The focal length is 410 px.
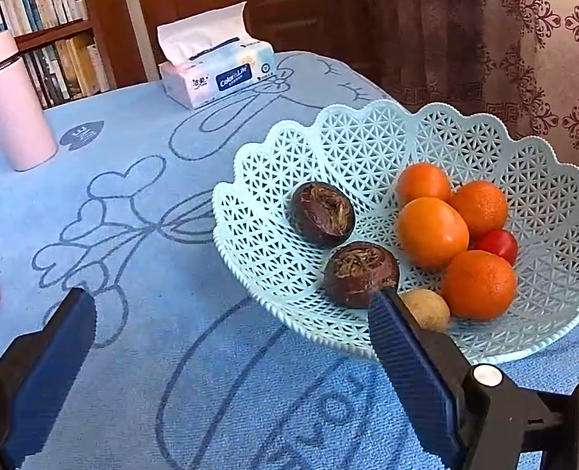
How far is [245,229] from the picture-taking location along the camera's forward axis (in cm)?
21.5

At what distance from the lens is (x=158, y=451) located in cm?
15.9

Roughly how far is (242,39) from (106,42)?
816mm

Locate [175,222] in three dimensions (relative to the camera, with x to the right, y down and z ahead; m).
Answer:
(-0.082, -0.009, 0.289)

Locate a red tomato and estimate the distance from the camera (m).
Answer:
(496,244), 0.205 m

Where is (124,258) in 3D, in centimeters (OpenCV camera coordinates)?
(-11.1, 1.8, 26.3)

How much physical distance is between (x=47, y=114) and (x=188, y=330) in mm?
495

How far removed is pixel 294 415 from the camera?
17.0 cm

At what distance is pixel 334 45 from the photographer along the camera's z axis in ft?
4.059

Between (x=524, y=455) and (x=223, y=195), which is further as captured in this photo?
(x=223, y=195)

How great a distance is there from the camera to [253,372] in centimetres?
19.0

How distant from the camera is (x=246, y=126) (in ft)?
1.276

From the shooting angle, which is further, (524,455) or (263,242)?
(263,242)

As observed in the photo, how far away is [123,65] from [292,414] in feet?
4.146

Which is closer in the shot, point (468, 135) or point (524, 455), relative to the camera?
point (524, 455)

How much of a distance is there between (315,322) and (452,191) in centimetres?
14.4

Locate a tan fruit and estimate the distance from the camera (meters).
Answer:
(428, 309), 0.178 meters

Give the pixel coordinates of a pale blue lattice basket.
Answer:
[300,176]

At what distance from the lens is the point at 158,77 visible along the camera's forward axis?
1329mm

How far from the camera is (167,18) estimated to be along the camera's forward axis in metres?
1.185
